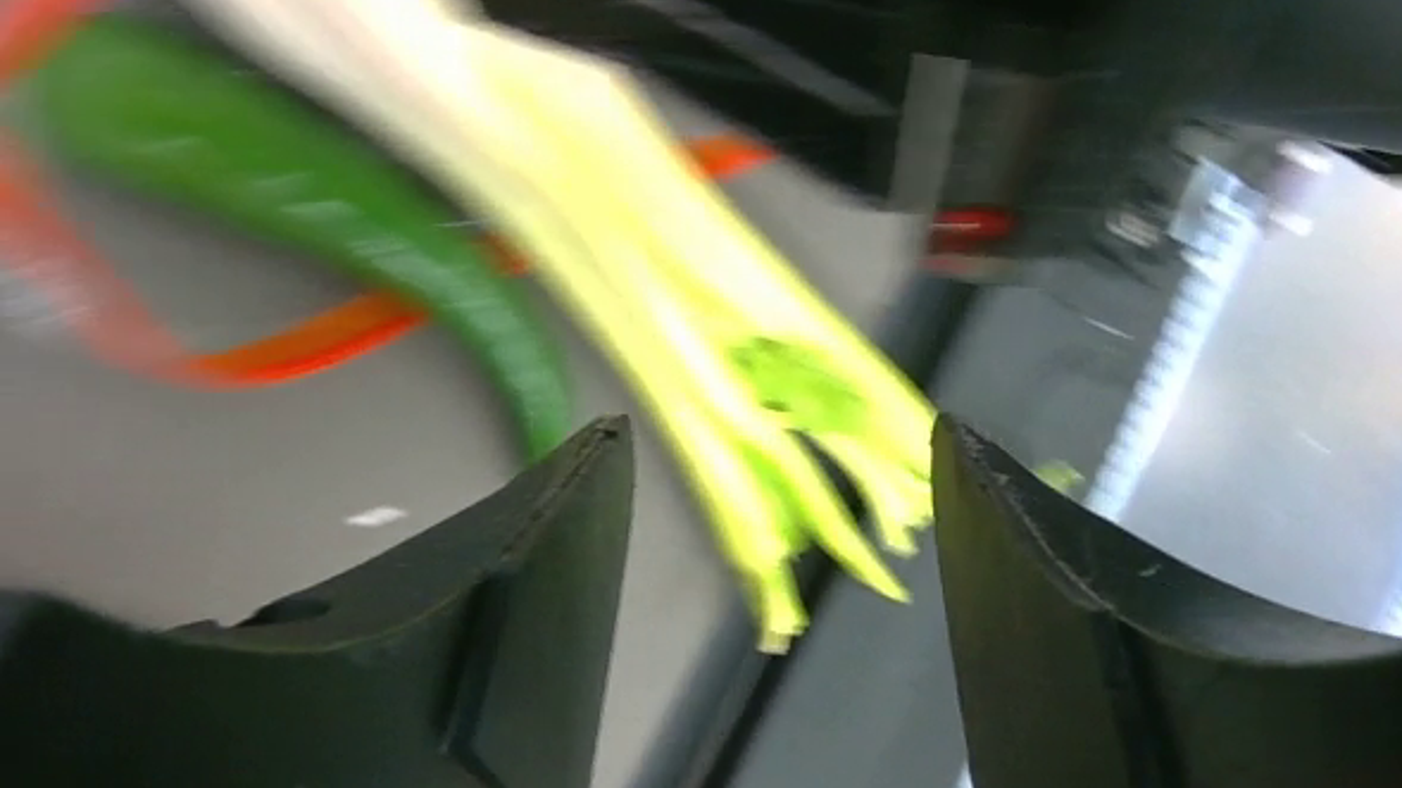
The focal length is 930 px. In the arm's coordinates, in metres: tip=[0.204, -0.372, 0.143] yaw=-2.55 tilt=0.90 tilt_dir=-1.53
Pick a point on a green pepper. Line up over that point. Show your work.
Green pepper: at (151, 113)
Where the gripper would land: (539, 338)
Offset right in the image ~ -0.084 m
Offset up in the image ~ 0.056 m
Image right, in the arm's axes = (cos(yaw), sin(yaw)) = (cos(-2.55), sin(-2.55)) = (-0.830, -0.558)
Image up, in the arm's axes = (-sin(yaw), cos(yaw)) = (0.558, -0.830)
Move = offset right * image right + offset up * image up = -0.084 * (-0.830, -0.558) + 0.056 * (0.558, -0.830) = (0.101, 0.000) m
Target = tip + move = (0.204, -0.372) + (0.101, 0.000) = (0.305, -0.372) m
Length of the move = sqrt(0.101**2 + 0.000**2) = 0.101 m
Already lined up (within 0.02 m)? 0.101 >= 0.02, so no
